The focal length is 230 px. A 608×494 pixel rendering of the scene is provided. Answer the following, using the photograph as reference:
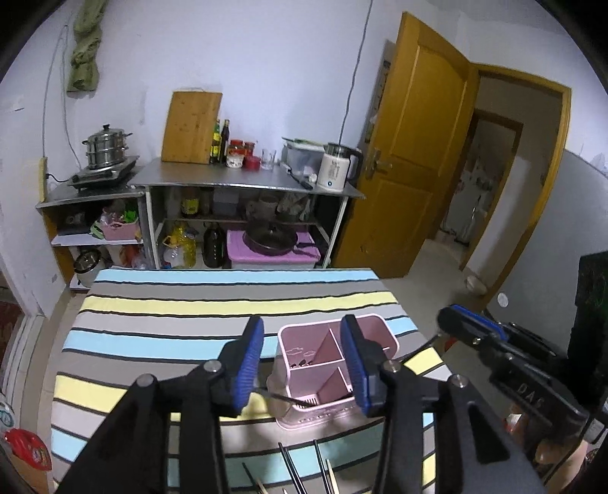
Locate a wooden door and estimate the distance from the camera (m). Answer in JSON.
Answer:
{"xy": [418, 152], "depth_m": 1.238}

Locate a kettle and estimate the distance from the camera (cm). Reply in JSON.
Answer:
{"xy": [336, 167], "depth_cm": 106.8}

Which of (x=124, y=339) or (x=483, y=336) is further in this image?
(x=124, y=339)

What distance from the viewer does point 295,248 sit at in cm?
135.2

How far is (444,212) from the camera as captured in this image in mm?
2775

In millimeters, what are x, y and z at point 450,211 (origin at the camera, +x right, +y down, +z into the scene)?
(2176, -715, 2853)

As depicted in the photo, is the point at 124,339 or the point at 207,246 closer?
the point at 124,339

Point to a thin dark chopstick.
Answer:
(285, 398)

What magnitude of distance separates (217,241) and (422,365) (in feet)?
4.466

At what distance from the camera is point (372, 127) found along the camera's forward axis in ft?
3.826

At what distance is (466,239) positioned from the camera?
10.444 feet

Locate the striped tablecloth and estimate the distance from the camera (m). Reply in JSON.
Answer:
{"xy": [190, 304], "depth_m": 0.421}

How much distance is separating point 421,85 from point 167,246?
1.790m

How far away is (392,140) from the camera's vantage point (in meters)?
1.152

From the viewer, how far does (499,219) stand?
73.01 inches

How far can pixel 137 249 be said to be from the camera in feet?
3.720

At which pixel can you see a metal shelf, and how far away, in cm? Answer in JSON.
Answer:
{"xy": [247, 182], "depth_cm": 101.6}

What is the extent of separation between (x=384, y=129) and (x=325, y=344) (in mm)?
1244

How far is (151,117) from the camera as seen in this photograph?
97.7 cm

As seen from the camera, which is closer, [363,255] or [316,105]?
[316,105]

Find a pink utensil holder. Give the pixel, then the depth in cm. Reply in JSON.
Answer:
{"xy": [304, 418], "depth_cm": 25.4}

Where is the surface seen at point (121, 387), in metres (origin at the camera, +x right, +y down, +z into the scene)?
(-0.272, 0.194, 0.236)

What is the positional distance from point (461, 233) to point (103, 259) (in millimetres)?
4422
